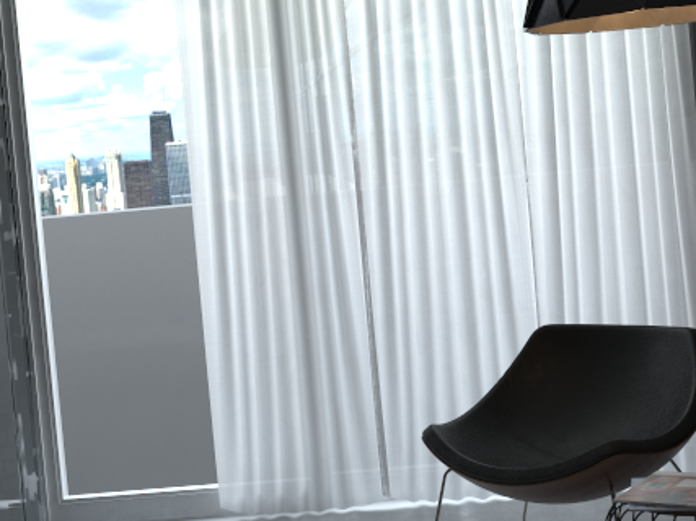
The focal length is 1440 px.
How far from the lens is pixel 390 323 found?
5.26 m

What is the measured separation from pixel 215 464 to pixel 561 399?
141 cm

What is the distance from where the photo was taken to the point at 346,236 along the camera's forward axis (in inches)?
209

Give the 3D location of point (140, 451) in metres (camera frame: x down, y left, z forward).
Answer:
(0.73, 0.79, 5.44)

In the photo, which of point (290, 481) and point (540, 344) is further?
point (290, 481)

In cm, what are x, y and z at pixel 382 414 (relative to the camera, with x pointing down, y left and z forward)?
(56, -12, 533)

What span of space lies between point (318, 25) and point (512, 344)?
1.36 m

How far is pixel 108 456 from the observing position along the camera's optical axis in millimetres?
5436

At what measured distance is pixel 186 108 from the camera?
5.22m

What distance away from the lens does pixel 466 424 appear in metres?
4.64

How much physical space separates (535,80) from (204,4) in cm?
124

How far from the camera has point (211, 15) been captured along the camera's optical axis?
5205 mm

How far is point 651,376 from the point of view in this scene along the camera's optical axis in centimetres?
462

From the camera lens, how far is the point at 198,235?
17.2ft

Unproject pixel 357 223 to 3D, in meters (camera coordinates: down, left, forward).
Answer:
(-0.13, -0.03, 5.28)

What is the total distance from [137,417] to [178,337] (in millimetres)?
343

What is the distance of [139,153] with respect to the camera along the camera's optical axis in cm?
536

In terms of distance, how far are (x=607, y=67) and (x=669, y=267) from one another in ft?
2.50

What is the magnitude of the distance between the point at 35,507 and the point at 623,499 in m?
2.52

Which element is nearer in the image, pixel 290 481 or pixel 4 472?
pixel 4 472

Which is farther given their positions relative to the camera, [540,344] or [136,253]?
[136,253]
